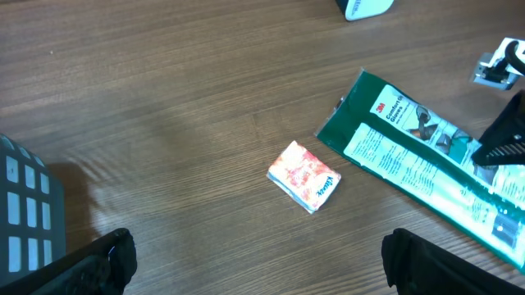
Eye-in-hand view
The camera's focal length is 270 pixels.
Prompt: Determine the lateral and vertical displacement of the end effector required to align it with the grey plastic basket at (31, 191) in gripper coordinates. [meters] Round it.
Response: You'd move 0.22 meters left and 0.08 meters down.

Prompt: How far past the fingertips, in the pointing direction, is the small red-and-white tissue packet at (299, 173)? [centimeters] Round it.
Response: Something like 20 centimeters.

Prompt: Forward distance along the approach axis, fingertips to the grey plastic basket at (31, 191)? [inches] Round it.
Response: 5 inches from the fingertips.

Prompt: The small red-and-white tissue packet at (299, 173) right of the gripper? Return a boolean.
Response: True

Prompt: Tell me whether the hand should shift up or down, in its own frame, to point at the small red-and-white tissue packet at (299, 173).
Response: It's down.

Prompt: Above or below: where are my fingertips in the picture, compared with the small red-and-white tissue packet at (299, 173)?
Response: The fingertips appear below the small red-and-white tissue packet at (299, 173) in the picture.

